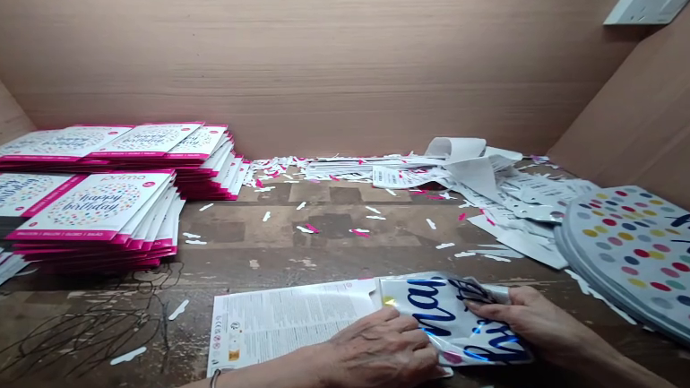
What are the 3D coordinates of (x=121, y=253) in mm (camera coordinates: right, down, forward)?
(-273, 97, 300)

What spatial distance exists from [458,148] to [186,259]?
58.5 centimetres

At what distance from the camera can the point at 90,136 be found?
0.454 metres

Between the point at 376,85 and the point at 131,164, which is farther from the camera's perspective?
the point at 376,85

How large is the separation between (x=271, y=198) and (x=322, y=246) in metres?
0.175

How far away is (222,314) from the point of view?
0.955ft

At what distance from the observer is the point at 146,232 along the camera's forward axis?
1.079 feet

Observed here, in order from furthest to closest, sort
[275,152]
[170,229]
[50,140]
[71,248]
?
1. [275,152]
2. [50,140]
3. [170,229]
4. [71,248]

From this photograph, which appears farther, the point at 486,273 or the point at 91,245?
the point at 486,273

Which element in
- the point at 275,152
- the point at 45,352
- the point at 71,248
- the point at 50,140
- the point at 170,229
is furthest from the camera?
the point at 275,152

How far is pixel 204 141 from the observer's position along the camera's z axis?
486 mm

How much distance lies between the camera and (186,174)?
44.8 centimetres

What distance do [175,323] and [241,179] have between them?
0.376 m

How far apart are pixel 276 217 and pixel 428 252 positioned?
0.249 m

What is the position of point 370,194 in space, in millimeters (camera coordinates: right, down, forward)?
(45, 4, 569)

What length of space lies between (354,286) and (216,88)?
0.536m

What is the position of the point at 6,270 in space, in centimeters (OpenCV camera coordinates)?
(-45.5, 13.6, 30.0)

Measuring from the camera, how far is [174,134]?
483 millimetres

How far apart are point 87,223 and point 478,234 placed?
562mm

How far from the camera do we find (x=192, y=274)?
1.116 feet

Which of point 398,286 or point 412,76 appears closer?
point 398,286

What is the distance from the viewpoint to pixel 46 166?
1.247 ft

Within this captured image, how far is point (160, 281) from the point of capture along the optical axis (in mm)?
322
